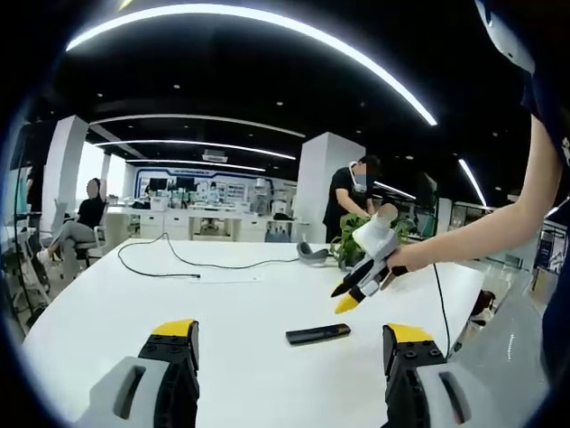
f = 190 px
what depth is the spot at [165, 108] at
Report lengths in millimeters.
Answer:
2567mm.
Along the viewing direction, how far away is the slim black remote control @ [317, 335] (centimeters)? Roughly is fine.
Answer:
34cm.
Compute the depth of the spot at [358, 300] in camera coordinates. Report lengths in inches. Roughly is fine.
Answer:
12in.
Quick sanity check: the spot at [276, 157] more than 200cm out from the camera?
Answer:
Yes.
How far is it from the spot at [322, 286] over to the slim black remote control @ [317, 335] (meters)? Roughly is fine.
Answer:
0.30m.
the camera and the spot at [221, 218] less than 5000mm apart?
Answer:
Yes.
